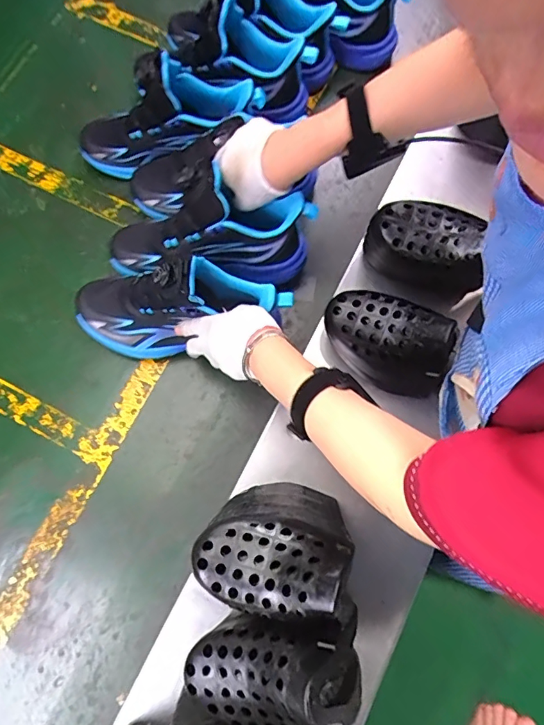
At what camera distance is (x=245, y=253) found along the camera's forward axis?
576mm

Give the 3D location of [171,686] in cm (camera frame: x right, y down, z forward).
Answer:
(-11.0, 35.6, 52.1)

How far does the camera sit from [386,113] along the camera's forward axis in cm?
43.4

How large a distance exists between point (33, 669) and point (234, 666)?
327mm

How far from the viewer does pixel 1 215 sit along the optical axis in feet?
2.330

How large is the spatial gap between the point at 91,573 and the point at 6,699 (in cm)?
15.7

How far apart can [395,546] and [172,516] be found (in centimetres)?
26.7

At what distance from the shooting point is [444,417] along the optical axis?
0.485 meters

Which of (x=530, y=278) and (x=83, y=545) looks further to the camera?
(x=83, y=545)

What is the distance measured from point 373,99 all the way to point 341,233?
25.6 cm

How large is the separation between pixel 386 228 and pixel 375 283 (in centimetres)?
9.7

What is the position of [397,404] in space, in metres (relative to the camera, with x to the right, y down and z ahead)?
(0.153, 0.051, 0.578)

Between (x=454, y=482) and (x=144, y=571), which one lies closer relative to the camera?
(x=454, y=482)

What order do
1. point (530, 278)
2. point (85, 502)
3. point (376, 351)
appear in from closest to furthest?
point (530, 278) < point (376, 351) < point (85, 502)

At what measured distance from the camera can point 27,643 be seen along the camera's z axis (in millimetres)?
547

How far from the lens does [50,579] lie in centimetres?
56.2

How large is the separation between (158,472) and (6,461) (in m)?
0.198

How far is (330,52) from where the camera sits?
665mm

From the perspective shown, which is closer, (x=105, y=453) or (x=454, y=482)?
(x=454, y=482)

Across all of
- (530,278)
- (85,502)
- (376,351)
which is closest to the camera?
(530,278)

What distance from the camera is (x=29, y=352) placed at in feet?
2.113

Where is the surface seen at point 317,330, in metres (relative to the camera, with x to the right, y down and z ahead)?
(0.059, -0.041, 0.606)

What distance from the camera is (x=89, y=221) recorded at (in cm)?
69.6
